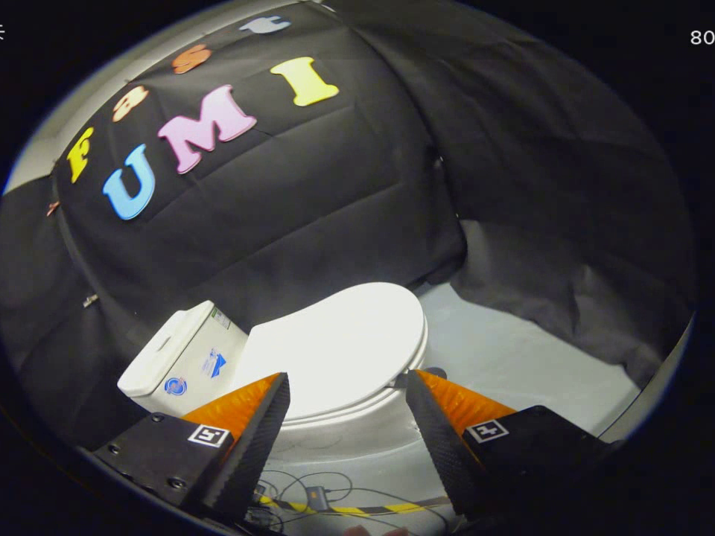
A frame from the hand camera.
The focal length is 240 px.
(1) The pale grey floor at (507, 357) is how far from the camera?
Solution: roughly 64.0 centimeters
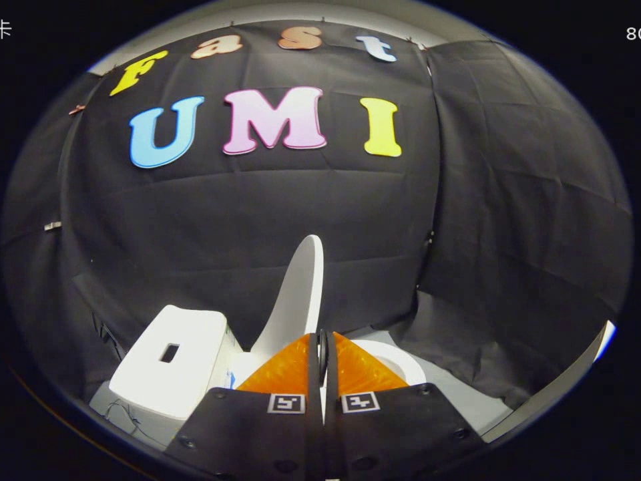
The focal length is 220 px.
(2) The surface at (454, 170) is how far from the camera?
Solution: roughly 77.2 centimeters
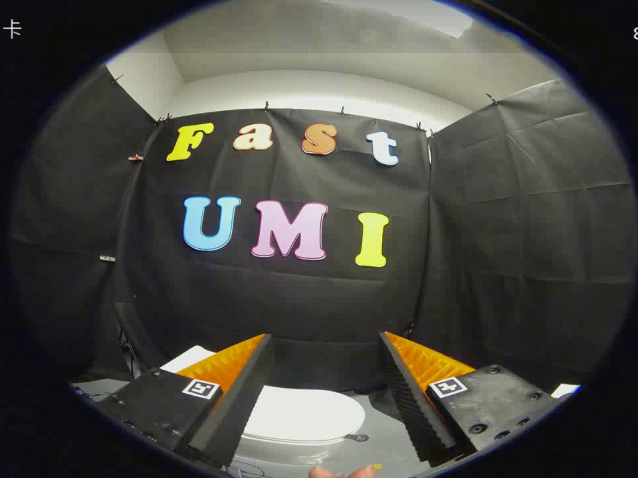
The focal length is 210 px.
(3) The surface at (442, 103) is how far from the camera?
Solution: roughly 142.8 centimeters
